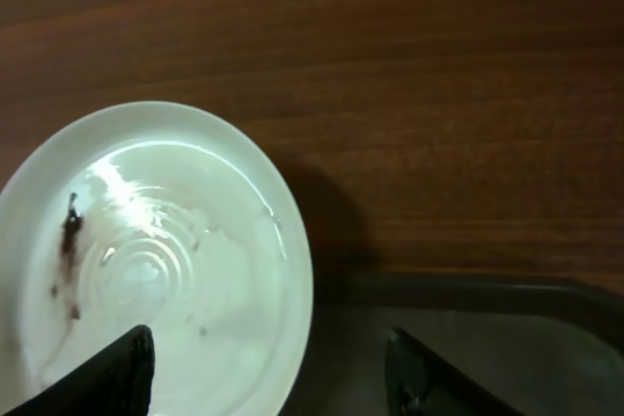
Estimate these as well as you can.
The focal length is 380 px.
Question: You're trying to reach the wet white plate @ 191,269. Move left or right? Format: JSON
Answer: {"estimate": "left"}

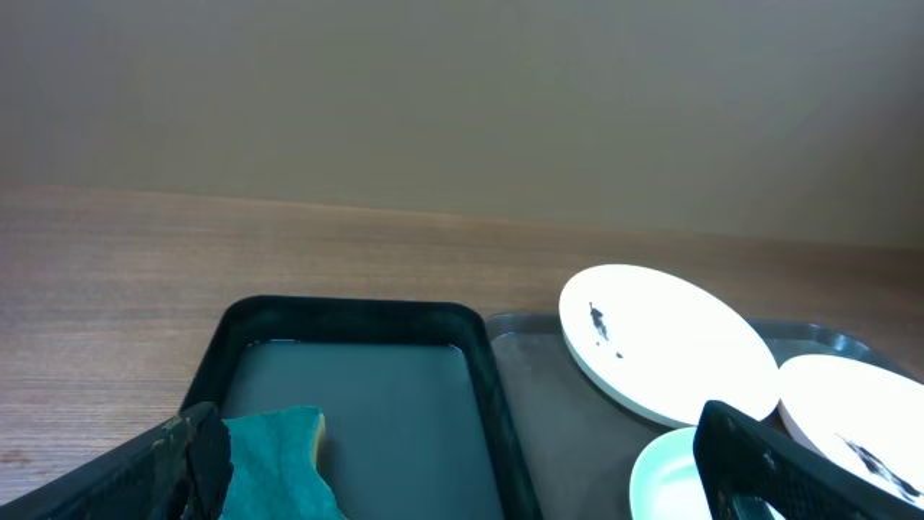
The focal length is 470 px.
Question: You're trying to reach the plate @ 669,351. Move left or right? Format: JSON
Answer: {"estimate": "right"}

